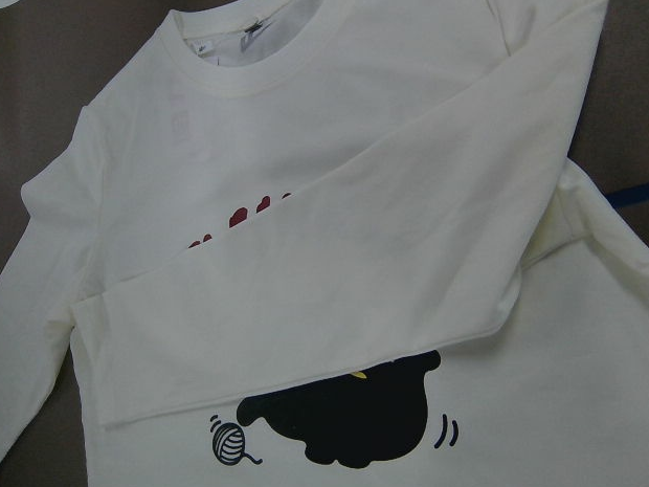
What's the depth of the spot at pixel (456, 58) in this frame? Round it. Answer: 33 cm from the camera.
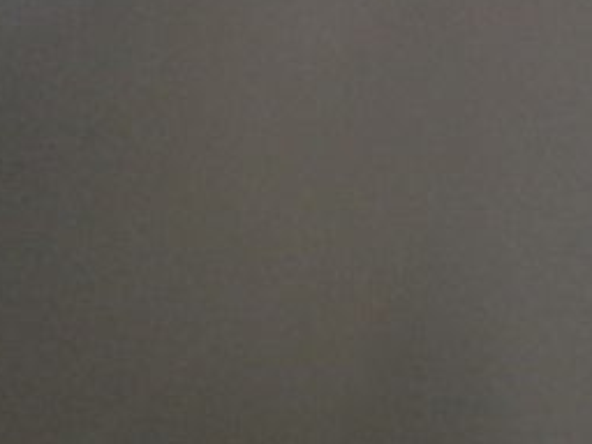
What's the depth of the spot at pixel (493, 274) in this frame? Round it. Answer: 23 cm from the camera.
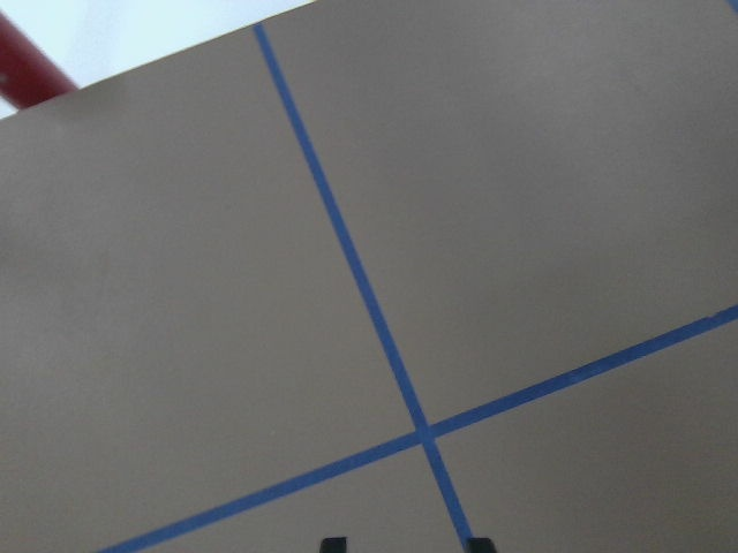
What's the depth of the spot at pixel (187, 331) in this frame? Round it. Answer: 43 cm from the camera.
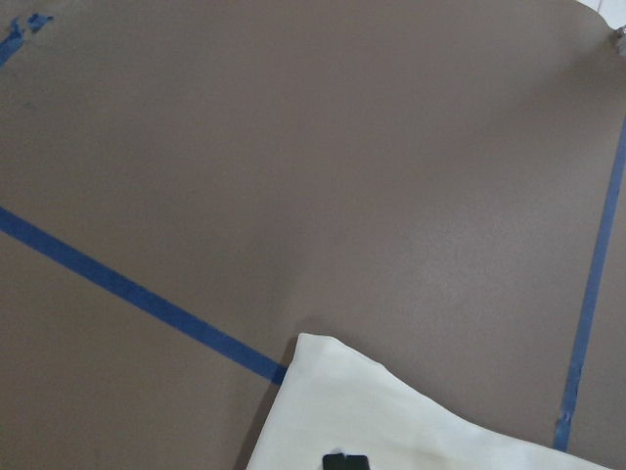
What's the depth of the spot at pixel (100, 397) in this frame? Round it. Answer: 22 cm from the camera.
